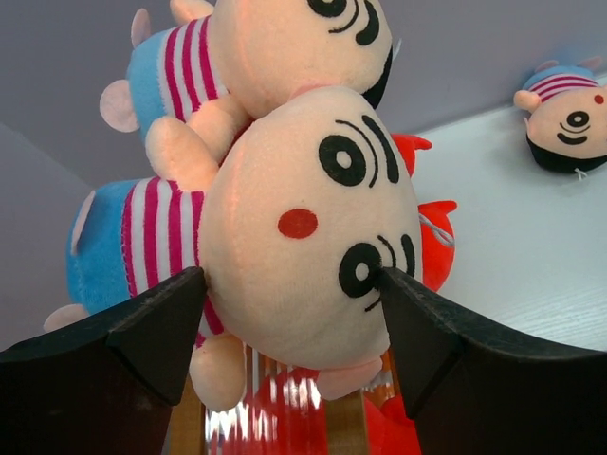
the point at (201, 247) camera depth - 0.139 m
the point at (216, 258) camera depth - 0.131 m
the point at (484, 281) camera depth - 0.478 m
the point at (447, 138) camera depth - 0.579 m
